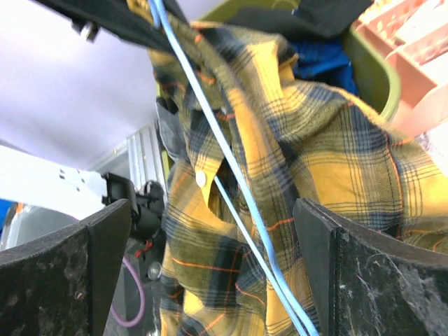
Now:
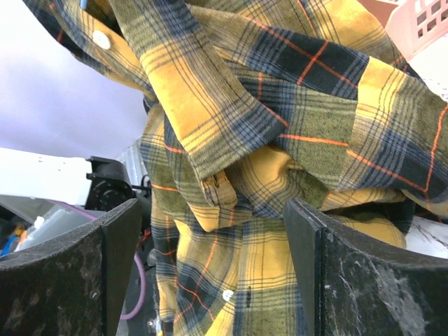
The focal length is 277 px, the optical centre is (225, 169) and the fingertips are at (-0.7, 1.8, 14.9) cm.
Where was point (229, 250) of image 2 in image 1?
[234, 320]
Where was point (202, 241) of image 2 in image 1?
[212, 312]
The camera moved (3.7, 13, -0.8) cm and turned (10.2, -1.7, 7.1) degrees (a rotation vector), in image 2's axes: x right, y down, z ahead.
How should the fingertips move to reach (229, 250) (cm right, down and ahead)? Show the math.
Same point in image 1: (234, 320)
Lens distortion: small
Corrected for the turn = (234, 320) rotated by (-10.2, 1.7, -7.1) degrees = (268, 389)
Disparity in y = 389 - 250 = 139 px
Pixels from centre = 389 - 169 = 220 px
Depth = (focal length * move down - pixels from centre * move ahead) / disparity = (277 * 13 - 220 * (-0.8)) / 139 = (3601 - (-176)) / 139 = 3777 / 139 = 27.2 cm
Right of the camera ~ 0.5 cm
Down from the camera ~ 8.1 cm
From the fingertips = (right, down, depth) - fingertips = (0.5, 8.1, 27.2) - (-0.7, 1.8, 14.9) = (1.2, 6.3, 12.3) cm
Between the fingers? no
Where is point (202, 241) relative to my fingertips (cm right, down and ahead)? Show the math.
Same point in image 1: (212, 312)
Lens distortion: small
Corrected for the turn = (212, 312) rotated by (-10.2, 1.7, -7.1) degrees = (242, 382)
Disparity in y = 382 - 241 = 141 px
Pixels from centre = 382 - 169 = 213 px
Depth = (focal length * move down - pixels from centre * move ahead) / disparity = (277 * 13 - 213 * (-0.8)) / 141 = (3601 - (-170.4)) / 141 = 3771.4 / 141 = 26.7 cm
Right of the camera = (x - centre x) * depth / focal length = (202 - 225) * 26.7 / 277 = -2.2 cm
Down from the camera = (y - centre y) * depth / focal length = (241 - 169) * 26.7 / 277 = 6.9 cm
From the fingertips = (right, down, depth) - fingertips = (-2.2, 6.9, 26.7) - (-0.7, 1.8, 14.9) = (-1.5, 5.1, 11.8) cm
Between the fingers? no
